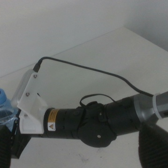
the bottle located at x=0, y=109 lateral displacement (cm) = left 12.5
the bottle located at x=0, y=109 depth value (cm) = 38.3
